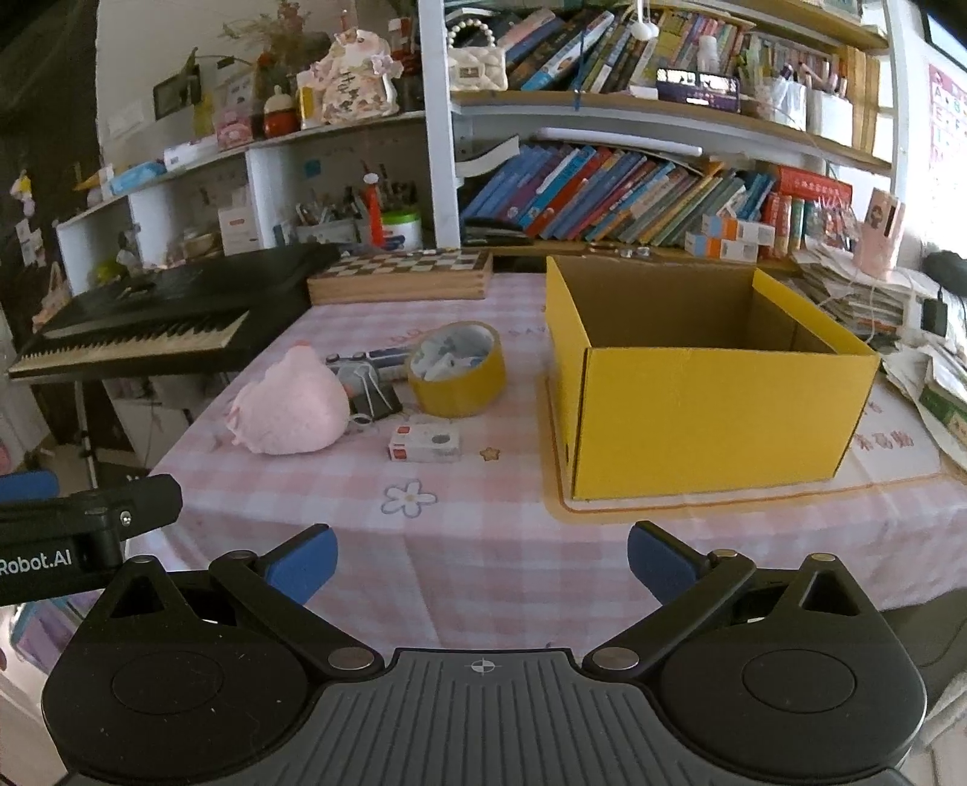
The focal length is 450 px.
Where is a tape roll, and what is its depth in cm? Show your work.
Location: (465, 394)
Endpoints: (409, 380), (503, 361)
Size in the image = √((503 - 409)² + (380 - 361)²) = 96 px
True size ≈ 8.4 cm
Depth = focal length · true size / size in the image = 450 · 8.4 / 96 = 39.4 cm
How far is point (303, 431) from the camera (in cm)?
33.5
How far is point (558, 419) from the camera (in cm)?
38.0
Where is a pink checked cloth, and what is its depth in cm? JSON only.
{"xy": [451, 555], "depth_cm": 29.4}
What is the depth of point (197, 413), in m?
1.08
